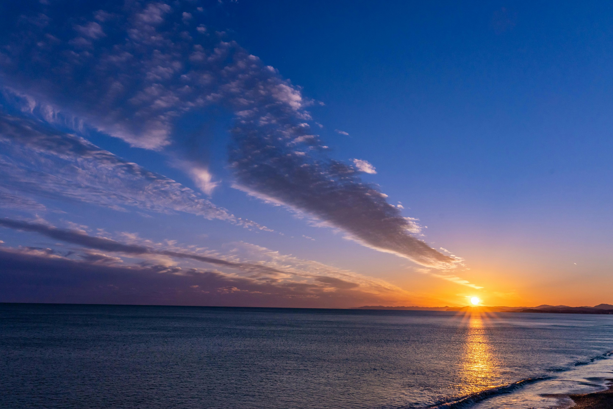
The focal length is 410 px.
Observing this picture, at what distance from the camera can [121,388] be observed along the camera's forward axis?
2334 centimetres

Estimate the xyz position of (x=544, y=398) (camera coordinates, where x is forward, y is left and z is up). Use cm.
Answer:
(2166, -1257, -1036)

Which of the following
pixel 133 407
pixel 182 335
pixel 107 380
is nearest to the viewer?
pixel 133 407

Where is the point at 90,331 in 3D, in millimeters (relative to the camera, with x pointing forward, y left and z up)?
(69450, 37533, -22319)

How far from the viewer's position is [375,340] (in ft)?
210

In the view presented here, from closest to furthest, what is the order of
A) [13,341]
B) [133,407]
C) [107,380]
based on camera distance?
[133,407] → [107,380] → [13,341]

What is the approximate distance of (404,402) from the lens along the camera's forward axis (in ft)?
67.3

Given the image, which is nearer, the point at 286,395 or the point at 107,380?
the point at 286,395

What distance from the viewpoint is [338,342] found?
56779 millimetres

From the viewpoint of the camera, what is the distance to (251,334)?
71417mm

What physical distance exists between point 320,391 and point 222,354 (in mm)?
20473

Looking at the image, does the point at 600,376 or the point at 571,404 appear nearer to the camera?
the point at 571,404

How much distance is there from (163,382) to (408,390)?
1491 centimetres

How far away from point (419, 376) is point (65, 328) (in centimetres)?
7275

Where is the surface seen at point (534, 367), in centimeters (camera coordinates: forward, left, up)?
(3493, -1946, -1408)

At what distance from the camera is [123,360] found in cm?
3505

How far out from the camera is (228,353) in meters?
41.8

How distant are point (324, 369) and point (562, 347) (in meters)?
42.9

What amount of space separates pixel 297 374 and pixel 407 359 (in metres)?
15.3

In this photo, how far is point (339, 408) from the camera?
61.8 ft

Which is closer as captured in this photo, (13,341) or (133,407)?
(133,407)

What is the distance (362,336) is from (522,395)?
49752mm

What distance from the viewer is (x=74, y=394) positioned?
21.9 m
